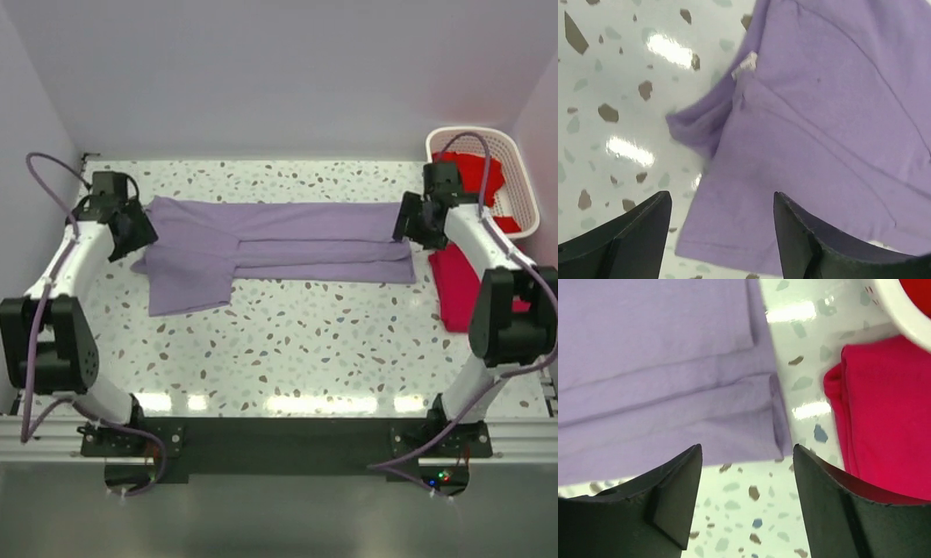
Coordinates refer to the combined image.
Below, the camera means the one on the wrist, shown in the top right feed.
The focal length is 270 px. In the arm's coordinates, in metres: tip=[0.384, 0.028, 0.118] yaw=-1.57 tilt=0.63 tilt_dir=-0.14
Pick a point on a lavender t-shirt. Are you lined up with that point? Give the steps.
Lavender t-shirt: pixel (827, 138)
Going straight down, the gripper lands at: (713, 154)
Gap right in the picture ~ 0.114 m
Gap up in the picture ~ 0.014 m
Picture right, in the arm's axes = (cos(yaw), sin(yaw)) = (cos(-1.57), sin(-1.57)) = (0.001, -1.000)
Picture up, in the arm's axes = (-sin(yaw), cos(yaw)) = (1.000, 0.001)
Move = gap right * picture right + gap up * picture up = 0.114 * (0.001, -1.000) + 0.014 * (1.000, 0.001) = (0.014, -0.114) m
New position = tip + move = (0.384, 0.028) + (0.014, -0.114) = (0.398, -0.086) m
Length of the move = sqrt(0.014**2 + (-0.114)**2) = 0.115 m
Lined up (within 0.02 m)? 0.115 >= 0.02, so no
